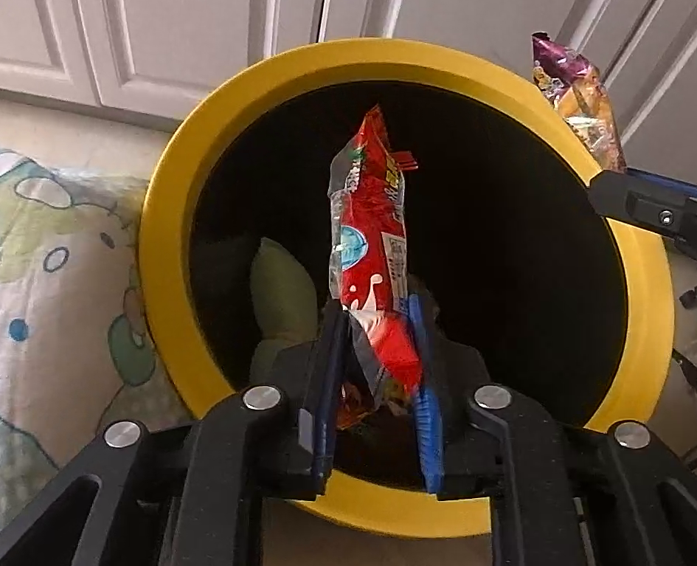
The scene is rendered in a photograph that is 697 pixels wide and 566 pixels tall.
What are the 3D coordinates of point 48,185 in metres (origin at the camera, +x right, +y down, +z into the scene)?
(-0.112, -0.031, 0.140)

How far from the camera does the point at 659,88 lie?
484 millimetres

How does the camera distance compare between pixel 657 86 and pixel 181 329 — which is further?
pixel 657 86

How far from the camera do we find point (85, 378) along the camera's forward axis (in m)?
0.12

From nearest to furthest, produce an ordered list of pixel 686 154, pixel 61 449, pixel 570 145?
pixel 61 449 < pixel 570 145 < pixel 686 154

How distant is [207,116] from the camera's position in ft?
0.68

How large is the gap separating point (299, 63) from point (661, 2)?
475 millimetres

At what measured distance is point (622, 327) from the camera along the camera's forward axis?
0.708ft

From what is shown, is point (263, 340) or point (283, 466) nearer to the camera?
point (283, 466)

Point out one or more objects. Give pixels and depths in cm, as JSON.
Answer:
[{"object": "red snack wrapper", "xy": [370, 221], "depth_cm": 13.4}]

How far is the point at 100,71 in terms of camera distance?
63.1cm

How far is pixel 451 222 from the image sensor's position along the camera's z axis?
1.164 feet

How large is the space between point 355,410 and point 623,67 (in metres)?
0.60

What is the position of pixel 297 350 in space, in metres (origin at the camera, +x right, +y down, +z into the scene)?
(-0.011, 0.015, 0.101)

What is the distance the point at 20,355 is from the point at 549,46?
0.737 feet

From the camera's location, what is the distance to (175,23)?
1.752 ft

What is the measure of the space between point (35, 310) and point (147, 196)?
84mm

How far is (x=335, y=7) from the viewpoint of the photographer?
48.6 centimetres
